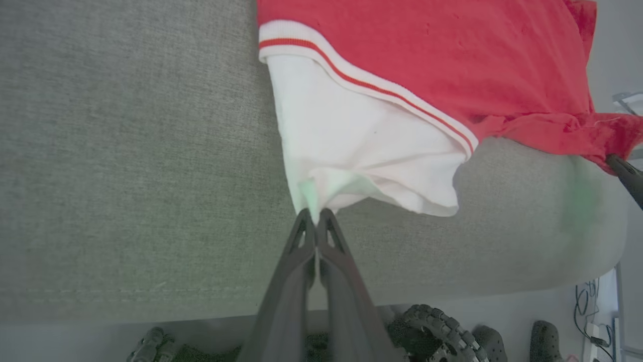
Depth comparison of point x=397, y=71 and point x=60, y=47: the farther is point x=397, y=71.
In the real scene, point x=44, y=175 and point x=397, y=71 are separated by 20.7 cm, point to point.
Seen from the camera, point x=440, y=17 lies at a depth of 18.6 cm.
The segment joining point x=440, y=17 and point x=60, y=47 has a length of 23.8 cm.
